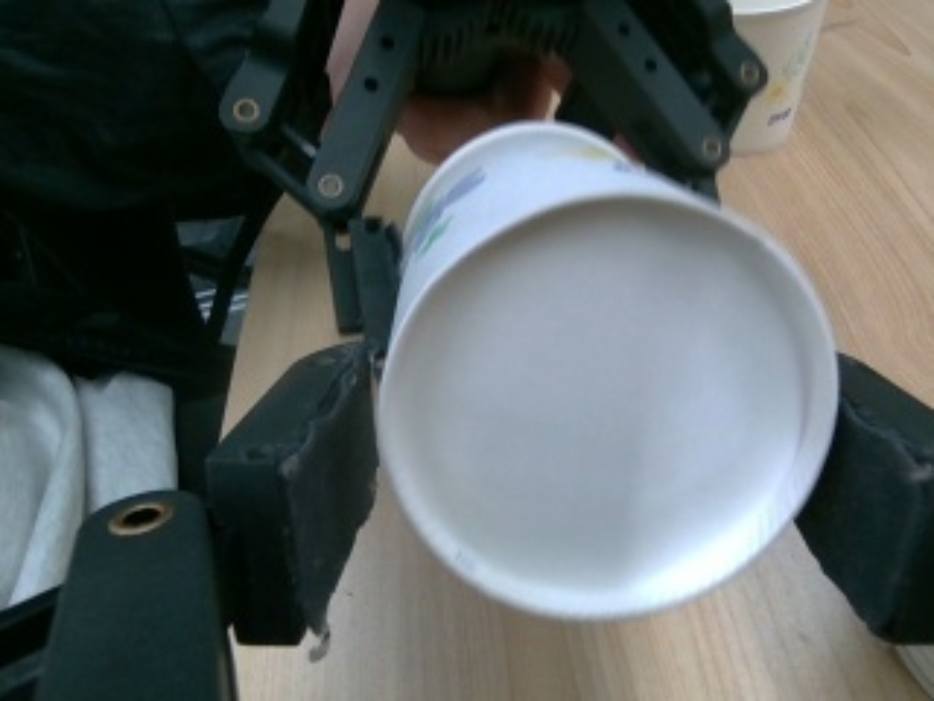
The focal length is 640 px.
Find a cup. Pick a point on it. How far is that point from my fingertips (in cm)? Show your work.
Where the fingertips would meet: pixel (568, 387), depth ≈ 11.2 cm
Cup: pixel (602, 407), depth ≈ 7.1 cm
Ahead = object depth - fingertip depth = 7.1 - 11.2 = -4.1 cm
Right of the fingertips ≈ 0.1 cm
Down from the fingertips ≈ 0.0 cm
Total distance = √(ahead² + right² + down²) = √((-4.1)² + 0.1² + 0.0²) = 4.1 cm
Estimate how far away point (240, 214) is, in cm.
38.9
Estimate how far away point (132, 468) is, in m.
0.285
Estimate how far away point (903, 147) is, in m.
0.323
